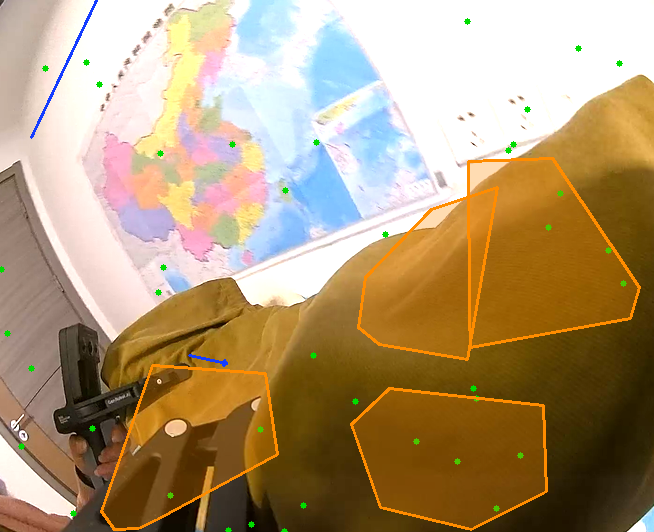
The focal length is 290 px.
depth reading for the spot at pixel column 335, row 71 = 35.3 centimetres
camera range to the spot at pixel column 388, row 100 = 35.3 centimetres
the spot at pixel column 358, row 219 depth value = 46.9 centimetres
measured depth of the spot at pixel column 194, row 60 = 39.2 centimetres
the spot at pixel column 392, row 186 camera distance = 42.0 centimetres
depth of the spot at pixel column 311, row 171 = 45.1 centimetres
